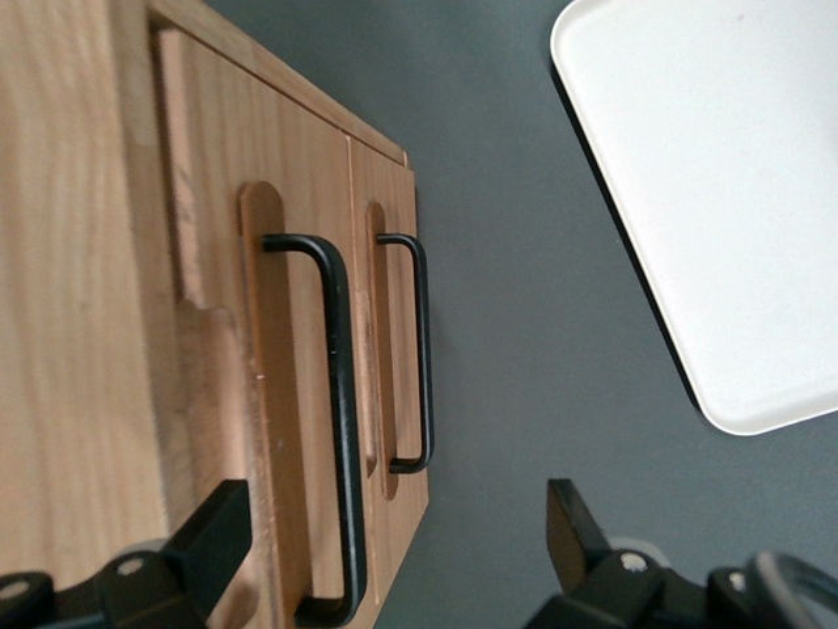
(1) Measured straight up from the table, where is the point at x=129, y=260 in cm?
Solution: about 33.3 cm
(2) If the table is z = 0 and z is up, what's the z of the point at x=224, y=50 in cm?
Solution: about 28.3 cm
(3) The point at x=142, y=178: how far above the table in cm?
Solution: about 32.7 cm
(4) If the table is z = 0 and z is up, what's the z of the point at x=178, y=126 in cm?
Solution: about 31.2 cm
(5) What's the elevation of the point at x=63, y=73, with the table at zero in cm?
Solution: about 33.2 cm
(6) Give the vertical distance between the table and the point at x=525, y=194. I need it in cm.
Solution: about 0.0 cm
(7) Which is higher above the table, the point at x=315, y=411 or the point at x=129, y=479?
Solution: the point at x=129, y=479
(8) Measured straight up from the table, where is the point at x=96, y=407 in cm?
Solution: about 33.4 cm
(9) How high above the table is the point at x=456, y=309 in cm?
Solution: about 0.0 cm
